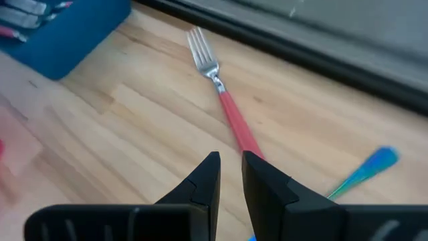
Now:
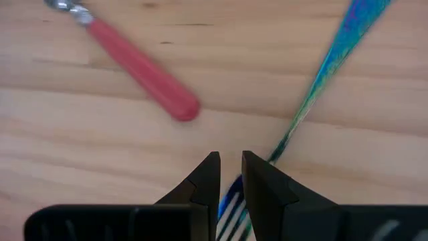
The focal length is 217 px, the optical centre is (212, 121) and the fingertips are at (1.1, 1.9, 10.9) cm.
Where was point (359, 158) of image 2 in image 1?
out of view
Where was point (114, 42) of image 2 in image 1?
[232, 108]
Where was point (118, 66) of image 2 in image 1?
[225, 120]
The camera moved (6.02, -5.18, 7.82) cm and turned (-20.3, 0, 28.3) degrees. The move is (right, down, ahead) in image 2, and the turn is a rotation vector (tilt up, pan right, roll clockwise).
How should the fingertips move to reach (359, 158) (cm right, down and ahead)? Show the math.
Same point in image 1: out of view, so can't triangulate
Estimated depth ≈ 12.1 cm
Right of the camera = (x − centre x) × depth ÷ focal length = (359 − 212) × 12.1 ÷ 217 = 8.2 cm
Down from the camera = (y − centre y) × depth ÷ focal length = (158 − 121) × 12.1 ÷ 217 = 2.1 cm
From the fingertips = (right, down, depth) − fingertips = (8.2, 2.1, 12.1) − (1.1, 1.9, 10.9) = (7.1, 0.2, 1.2) cm
Would the fingertips close on that exact spot? no
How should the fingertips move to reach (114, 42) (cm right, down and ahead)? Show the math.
Same point in image 1: (232, 108)
Lens distortion: small
Without the rotation = (232, 108) rotated by (20.3, 0, -28.3) degrees = (205, 20)
Shift in x = 205 − 114 = 91 px
Pixels from centre = 205 − 212 = -7 px
Depth = (focal length × move right − pixels from centre × move ahead) ÷ shift = (217 × 6.02 − (-7) × 7.82) ÷ 91 = (1306.34 − (-54.74)) ÷ 91 = 1361.08 ÷ 91 = 15.0 cm
Right of the camera = (x − centre x) × depth ÷ focal length = (114 − 212) × 15.0 ÷ 217 = -6.8 cm
Down from the camera = (y − centre y) × depth ÷ focal length = (42 − 121) × 15.0 ÷ 217 = -5.5 cm
From the fingertips = (right, down, depth) − fingertips = (-6.8, -5.5, 15.0) − (1.1, 1.9, 10.9) = (-7.9, -7.4, 4.1) cm
Would the fingertips close on that exact spot? no
